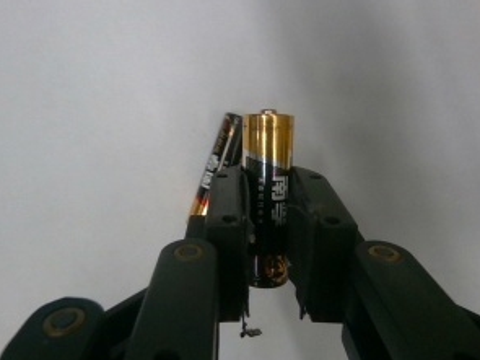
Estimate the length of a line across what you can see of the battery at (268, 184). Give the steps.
Physical size ~ 4.8 cm
Opposite edges: (268, 109), (268, 287)
Size in the image = 287 - 109 = 178 px
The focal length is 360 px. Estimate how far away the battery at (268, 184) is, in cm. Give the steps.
Distance from the camera = focal length * physical size / size in the image = 360 * 4.8 / 178 = 9.7 cm
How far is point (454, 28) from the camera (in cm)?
15.6
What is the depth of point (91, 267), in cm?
15.7
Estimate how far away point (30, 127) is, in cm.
15.3
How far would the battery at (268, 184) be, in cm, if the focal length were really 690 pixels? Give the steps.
Distance from the camera = focal length * physical size / size in the image = 690 * 4.8 / 178 = 18.6 cm
